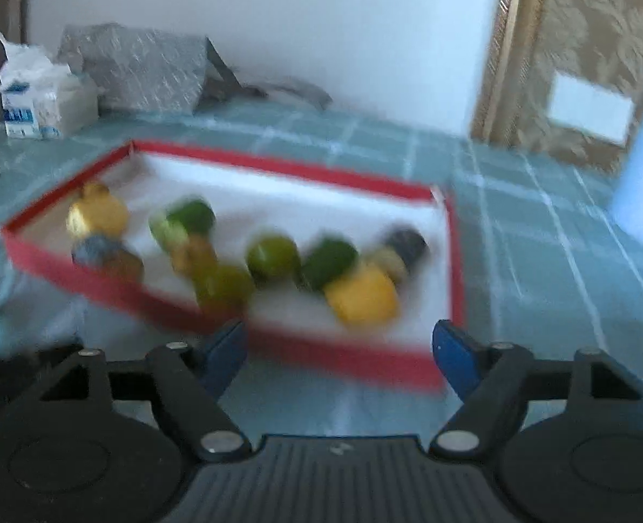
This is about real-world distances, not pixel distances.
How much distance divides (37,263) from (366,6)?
704 mm

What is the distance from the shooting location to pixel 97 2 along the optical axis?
743 millimetres

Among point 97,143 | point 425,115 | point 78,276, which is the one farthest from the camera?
point 425,115

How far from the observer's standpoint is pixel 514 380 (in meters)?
0.075

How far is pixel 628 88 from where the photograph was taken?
523mm

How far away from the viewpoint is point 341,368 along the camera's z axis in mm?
205

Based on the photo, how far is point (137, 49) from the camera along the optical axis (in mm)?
492

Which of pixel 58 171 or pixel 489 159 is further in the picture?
pixel 489 159

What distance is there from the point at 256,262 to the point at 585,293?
0.898ft

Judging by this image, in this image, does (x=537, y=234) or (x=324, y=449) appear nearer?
(x=324, y=449)

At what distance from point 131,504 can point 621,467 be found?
0.070 metres

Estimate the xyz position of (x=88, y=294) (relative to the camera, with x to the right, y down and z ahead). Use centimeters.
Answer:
(-15.0, 2.4, 22.7)

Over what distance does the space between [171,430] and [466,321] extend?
0.758 feet

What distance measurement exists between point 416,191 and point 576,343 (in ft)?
0.610

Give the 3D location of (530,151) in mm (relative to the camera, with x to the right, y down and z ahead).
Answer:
(381, -196, 643)

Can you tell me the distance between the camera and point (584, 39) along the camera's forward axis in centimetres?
50.5

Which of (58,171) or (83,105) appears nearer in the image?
(58,171)

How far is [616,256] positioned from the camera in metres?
0.349

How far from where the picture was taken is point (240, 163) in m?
0.359

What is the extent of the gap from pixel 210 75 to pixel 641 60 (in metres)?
0.750

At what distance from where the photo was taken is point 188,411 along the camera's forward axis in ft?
0.220

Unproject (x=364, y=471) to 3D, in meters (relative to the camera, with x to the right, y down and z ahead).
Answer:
(0.006, 0.031, 0.053)

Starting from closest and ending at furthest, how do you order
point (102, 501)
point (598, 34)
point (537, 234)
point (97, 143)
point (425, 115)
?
point (102, 501) < point (537, 234) < point (97, 143) < point (598, 34) < point (425, 115)
